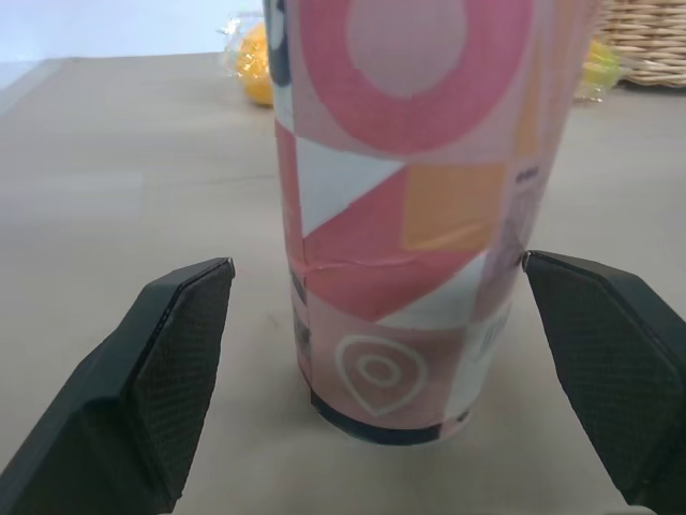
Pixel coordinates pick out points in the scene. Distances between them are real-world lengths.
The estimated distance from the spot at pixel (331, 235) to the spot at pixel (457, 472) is 0.074 m.
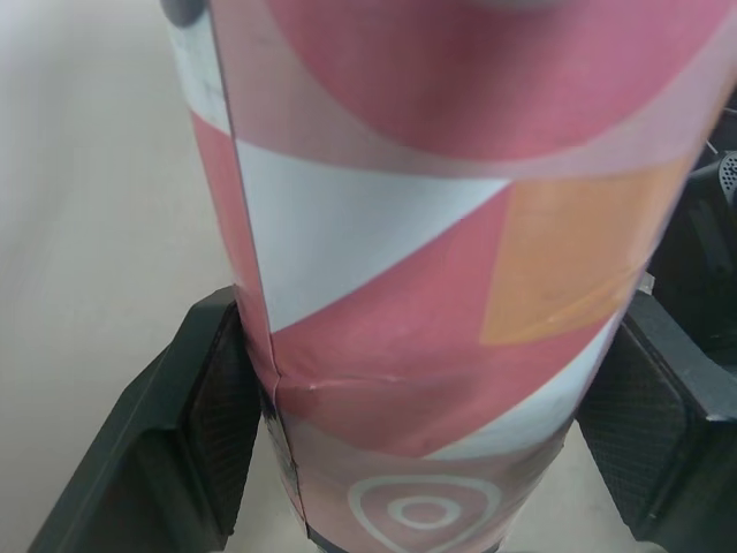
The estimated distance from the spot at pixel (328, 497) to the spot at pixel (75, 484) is 0.034 m.
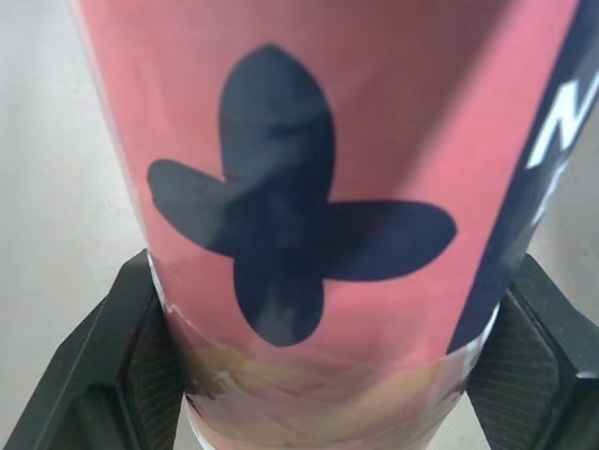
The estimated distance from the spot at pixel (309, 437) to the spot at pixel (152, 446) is 0.023 m.
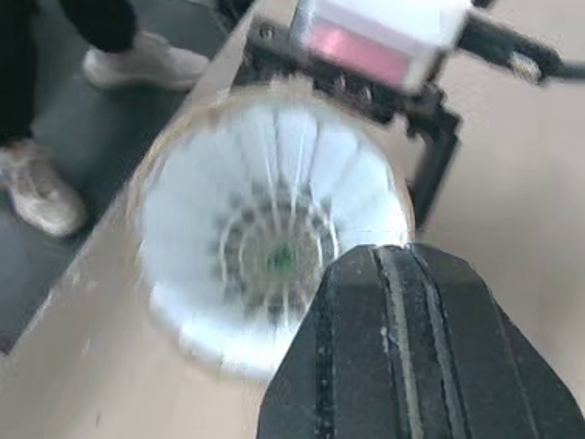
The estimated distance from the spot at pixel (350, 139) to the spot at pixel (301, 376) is 0.127 m.
